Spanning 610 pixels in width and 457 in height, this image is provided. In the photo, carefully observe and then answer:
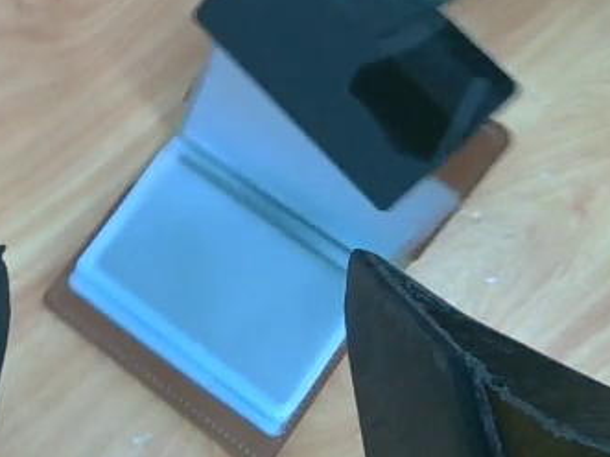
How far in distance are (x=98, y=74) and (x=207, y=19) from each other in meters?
0.09

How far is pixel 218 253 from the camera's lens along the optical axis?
295mm

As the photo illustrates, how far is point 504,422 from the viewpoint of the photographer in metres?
0.08

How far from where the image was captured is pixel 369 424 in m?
0.14

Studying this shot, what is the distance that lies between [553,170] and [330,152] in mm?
123

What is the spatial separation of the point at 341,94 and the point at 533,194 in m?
0.12

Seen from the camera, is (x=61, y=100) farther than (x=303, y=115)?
Yes

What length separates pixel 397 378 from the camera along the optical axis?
11.8 centimetres

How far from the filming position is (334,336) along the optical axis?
0.967 ft

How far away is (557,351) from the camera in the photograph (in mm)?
313

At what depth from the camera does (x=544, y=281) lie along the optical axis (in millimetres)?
317

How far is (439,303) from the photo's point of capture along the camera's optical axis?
12.2 cm

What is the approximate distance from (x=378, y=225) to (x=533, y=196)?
75mm

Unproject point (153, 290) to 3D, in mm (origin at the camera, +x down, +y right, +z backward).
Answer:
(23, -56, -291)

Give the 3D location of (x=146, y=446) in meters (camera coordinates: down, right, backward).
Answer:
(0.080, -0.059, -0.293)

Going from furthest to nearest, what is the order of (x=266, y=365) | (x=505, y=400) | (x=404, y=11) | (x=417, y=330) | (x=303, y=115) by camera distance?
(x=266, y=365) → (x=303, y=115) → (x=404, y=11) → (x=417, y=330) → (x=505, y=400)

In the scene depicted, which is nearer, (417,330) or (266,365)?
(417,330)

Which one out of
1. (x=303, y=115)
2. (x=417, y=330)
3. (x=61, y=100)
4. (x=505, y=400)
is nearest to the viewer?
(x=505, y=400)

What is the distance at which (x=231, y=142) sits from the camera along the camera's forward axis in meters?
0.29

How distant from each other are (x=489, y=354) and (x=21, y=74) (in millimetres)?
262

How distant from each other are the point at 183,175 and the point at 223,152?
0.73 inches

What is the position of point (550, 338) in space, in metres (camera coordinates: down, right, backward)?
(0.040, 0.088, -0.313)

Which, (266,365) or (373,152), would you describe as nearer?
(373,152)
